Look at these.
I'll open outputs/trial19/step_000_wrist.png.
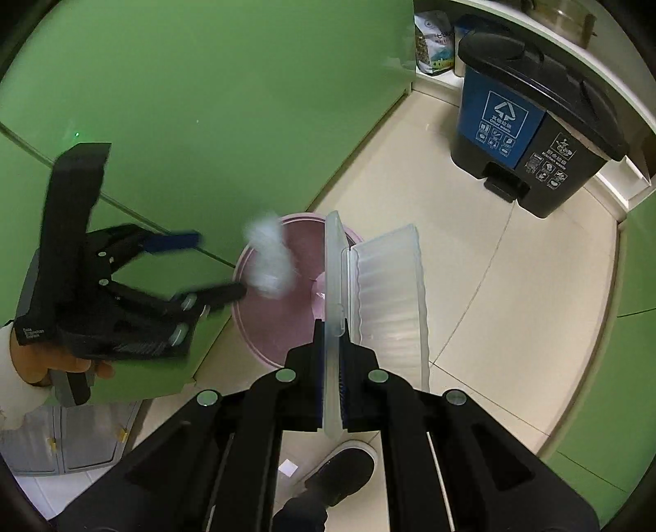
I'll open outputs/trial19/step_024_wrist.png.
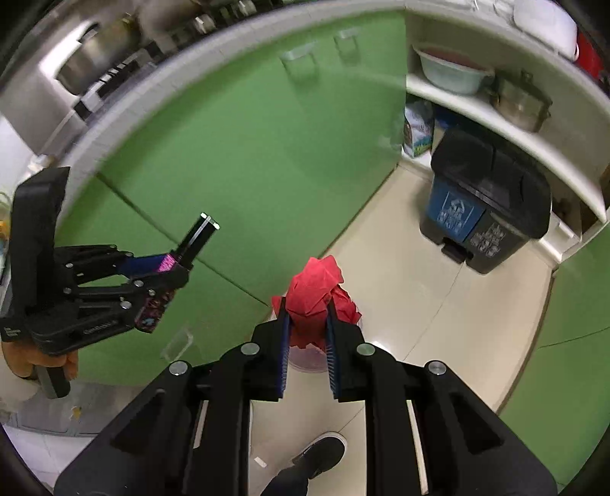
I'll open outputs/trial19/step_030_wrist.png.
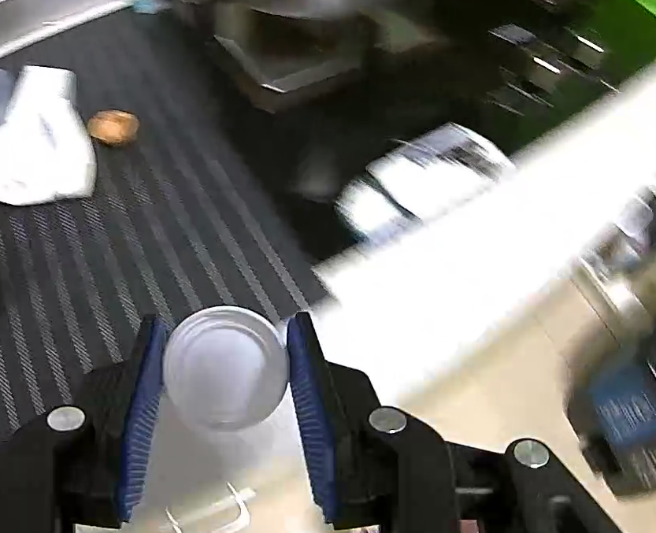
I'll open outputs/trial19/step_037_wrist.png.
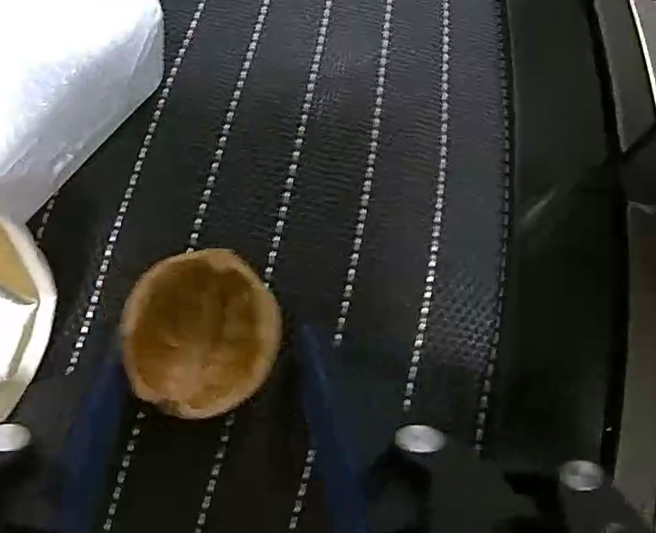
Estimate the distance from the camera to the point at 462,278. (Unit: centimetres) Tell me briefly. Looks like 14.6 cm.
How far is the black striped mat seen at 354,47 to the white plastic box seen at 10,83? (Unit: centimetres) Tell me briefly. About 10.6 cm.
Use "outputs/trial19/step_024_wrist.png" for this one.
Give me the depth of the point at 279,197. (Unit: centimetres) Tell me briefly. Looks like 49.0 cm.
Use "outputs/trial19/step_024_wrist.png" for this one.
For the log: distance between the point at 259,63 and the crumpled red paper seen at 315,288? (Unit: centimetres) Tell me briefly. Approximately 32.6 cm.
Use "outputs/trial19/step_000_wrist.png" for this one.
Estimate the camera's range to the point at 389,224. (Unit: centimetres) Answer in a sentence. That's 62.0 cm.
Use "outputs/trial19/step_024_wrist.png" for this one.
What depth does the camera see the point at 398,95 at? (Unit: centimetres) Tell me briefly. Around 63.1 cm.
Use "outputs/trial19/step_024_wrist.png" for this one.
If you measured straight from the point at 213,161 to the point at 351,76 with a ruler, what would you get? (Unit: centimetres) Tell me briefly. Roughly 35.9 cm in a straight line.
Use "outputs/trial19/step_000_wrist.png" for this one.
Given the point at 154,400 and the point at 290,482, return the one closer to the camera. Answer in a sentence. That would be the point at 290,482.
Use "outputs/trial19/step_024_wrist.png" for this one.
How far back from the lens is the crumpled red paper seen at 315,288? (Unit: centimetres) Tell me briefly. Somewhere near 11.7 cm.
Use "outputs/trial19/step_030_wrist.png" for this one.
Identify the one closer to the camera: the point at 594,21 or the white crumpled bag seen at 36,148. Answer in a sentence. It looks like the white crumpled bag seen at 36,148 is nearer.
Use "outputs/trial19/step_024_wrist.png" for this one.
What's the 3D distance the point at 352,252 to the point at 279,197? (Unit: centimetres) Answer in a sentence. That's roughly 47.0 cm.
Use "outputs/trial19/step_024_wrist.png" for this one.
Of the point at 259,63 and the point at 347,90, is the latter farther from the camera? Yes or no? Yes.
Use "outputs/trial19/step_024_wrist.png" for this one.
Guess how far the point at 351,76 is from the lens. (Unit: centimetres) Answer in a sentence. That's 41.4 cm.
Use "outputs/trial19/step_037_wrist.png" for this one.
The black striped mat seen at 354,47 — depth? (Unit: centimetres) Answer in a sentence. The depth is 16.6 cm.
